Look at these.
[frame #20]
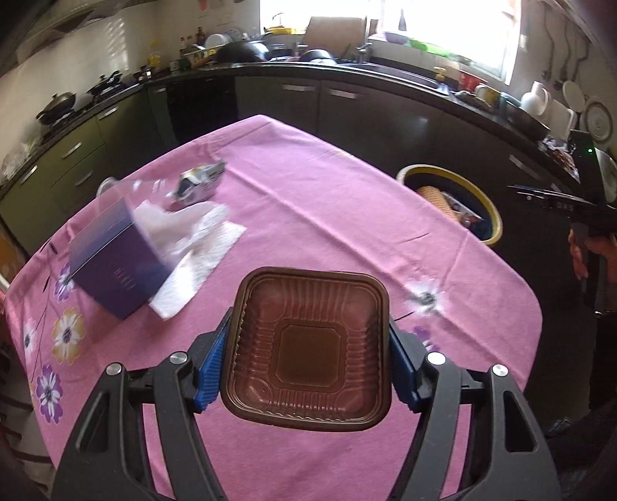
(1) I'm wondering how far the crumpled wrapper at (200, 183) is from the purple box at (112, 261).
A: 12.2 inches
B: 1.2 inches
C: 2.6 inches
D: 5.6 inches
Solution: D
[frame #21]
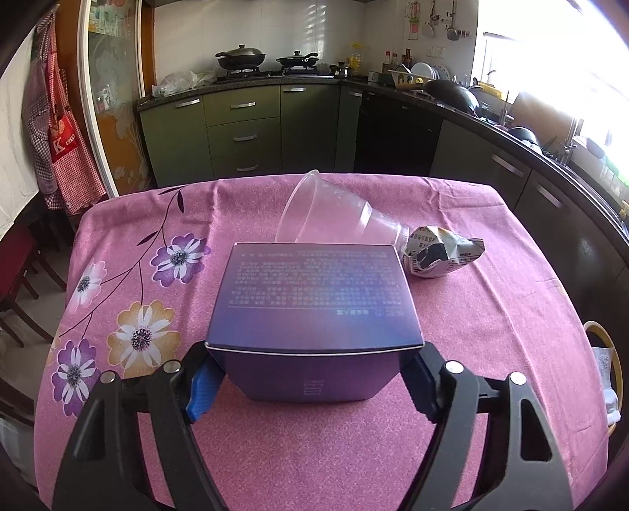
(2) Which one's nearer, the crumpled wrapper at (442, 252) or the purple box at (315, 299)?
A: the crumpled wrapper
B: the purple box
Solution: B
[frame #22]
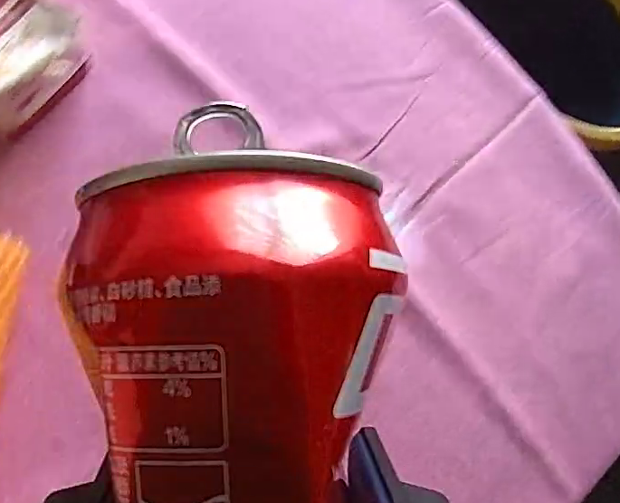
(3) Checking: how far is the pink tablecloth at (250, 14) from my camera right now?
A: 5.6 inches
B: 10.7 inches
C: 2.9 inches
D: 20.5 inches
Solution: B
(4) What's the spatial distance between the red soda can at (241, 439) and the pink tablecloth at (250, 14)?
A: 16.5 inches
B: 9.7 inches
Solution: B
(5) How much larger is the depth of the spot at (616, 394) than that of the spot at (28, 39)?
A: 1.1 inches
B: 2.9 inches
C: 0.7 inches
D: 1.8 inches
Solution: D
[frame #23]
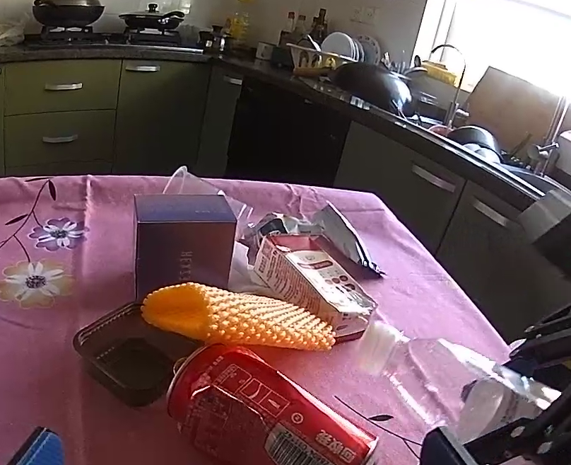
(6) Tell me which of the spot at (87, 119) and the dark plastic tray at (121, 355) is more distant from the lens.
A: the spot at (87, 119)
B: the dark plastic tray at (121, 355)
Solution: A
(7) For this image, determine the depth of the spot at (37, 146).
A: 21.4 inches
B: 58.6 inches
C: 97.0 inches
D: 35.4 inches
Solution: B
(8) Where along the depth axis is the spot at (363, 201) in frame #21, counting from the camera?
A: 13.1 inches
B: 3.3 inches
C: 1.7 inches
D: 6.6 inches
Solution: D
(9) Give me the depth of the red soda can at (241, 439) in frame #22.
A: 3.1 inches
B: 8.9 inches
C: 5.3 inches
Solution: A
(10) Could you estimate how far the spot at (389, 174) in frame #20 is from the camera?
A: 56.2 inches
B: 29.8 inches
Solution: B
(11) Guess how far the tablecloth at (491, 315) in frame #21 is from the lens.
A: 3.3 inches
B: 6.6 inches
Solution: B
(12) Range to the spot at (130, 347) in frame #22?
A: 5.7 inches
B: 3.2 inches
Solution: B
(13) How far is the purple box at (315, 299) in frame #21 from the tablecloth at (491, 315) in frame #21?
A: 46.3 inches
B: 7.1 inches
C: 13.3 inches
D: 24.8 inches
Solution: B
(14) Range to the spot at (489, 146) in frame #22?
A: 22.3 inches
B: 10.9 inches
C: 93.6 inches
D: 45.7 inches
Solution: B
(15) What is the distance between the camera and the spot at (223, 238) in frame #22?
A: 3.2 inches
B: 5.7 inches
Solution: A
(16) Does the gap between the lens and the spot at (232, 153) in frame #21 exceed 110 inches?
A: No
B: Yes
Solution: A
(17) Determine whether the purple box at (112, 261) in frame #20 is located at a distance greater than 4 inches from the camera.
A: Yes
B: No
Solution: A
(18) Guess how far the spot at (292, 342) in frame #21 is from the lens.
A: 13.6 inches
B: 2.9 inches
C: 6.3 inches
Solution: B
